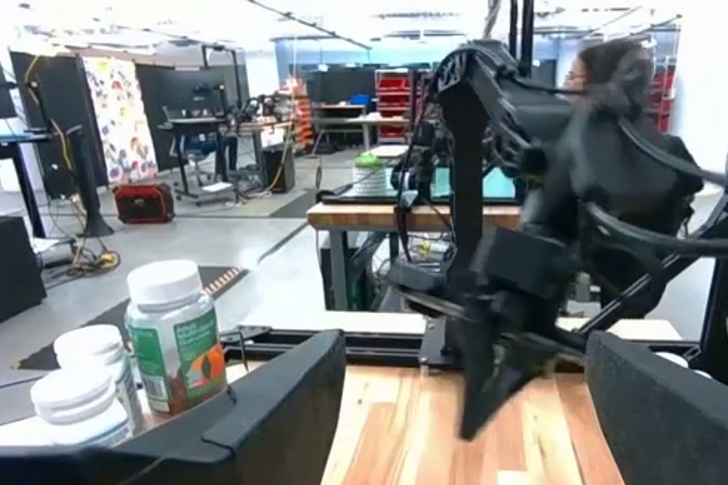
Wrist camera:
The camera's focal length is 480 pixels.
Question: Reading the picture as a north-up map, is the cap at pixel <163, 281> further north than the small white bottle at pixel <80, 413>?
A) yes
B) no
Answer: A

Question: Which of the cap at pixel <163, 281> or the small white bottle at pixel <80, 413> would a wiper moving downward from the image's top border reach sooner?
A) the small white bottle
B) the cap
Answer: B

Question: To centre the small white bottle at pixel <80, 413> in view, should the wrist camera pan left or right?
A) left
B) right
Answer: A

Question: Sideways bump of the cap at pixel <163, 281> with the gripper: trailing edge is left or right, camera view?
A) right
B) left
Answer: A

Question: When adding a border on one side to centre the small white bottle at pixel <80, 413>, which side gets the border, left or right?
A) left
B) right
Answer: A

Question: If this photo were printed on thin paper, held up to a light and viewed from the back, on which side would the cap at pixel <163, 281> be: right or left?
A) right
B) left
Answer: A

